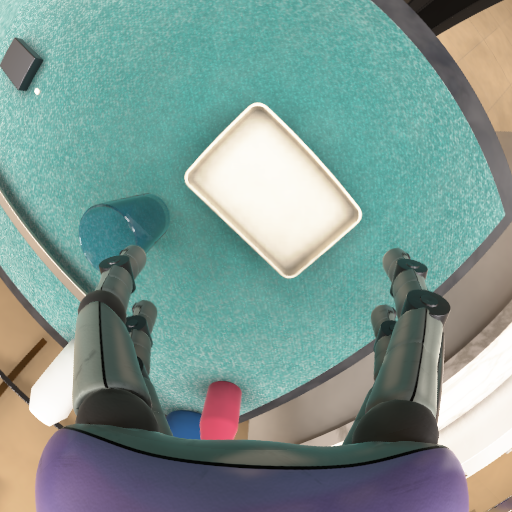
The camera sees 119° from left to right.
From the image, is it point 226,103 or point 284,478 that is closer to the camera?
point 284,478

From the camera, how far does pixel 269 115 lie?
175mm

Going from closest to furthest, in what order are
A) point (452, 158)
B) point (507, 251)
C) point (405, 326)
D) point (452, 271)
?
1. point (405, 326)
2. point (452, 158)
3. point (452, 271)
4. point (507, 251)

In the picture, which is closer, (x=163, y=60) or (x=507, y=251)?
(x=163, y=60)

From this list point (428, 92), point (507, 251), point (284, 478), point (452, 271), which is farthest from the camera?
point (507, 251)

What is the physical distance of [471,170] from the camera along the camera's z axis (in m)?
0.198

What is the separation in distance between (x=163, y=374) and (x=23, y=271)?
296 mm

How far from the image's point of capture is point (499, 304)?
1.126ft

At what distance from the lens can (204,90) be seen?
19.1cm

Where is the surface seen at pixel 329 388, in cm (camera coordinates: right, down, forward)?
(20.1, 36.2, 59.0)

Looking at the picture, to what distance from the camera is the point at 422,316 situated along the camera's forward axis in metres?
0.062

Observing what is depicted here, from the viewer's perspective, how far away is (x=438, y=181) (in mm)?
209

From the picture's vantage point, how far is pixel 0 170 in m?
0.218

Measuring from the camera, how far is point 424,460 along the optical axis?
0.022 metres

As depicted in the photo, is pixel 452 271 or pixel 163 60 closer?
pixel 163 60

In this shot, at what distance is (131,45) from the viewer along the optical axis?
16.8cm

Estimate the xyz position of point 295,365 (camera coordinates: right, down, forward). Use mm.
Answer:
(54, 148, 310)

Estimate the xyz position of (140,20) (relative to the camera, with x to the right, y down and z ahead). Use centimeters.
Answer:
(-12.2, -24.9, 15.6)

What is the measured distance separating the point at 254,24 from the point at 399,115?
0.166m

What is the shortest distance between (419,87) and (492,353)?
49.7 centimetres

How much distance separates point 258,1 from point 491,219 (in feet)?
1.218

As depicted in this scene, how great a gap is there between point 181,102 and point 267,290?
21.3cm

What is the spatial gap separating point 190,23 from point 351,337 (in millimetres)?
403
